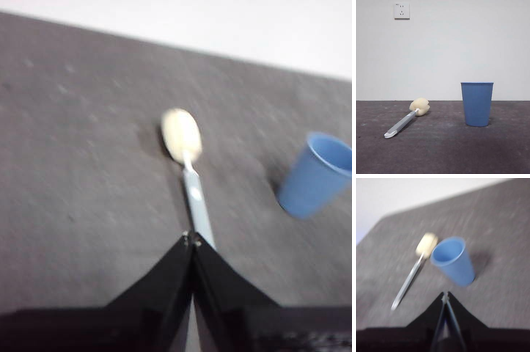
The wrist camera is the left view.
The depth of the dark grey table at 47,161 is 406 mm.
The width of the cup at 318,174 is 71 mm.
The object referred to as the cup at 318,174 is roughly 124 mm long.
